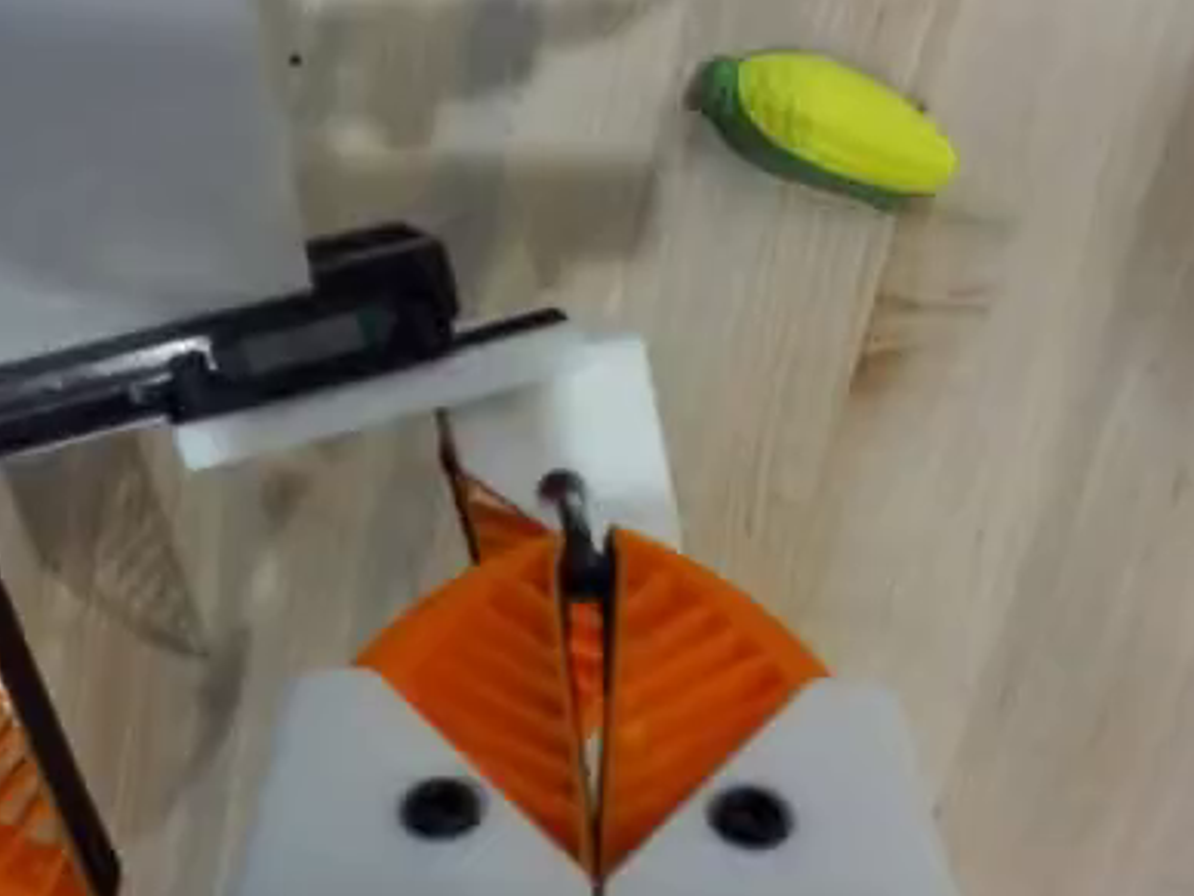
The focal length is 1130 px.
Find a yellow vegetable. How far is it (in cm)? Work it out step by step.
Position in the image: (829, 127)
Edge pixels: (694, 74), (956, 173)
Size in the image = sqrt((956 - 694)^2 + (173 - 74)^2) = 280 px
True size: about 9.2 cm
Depth = focal length * true size / size in the image = 1130 * 9.2 / 280 = 37.1 cm
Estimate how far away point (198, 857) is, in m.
0.419
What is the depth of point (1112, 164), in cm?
40.2
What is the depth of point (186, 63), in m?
0.120
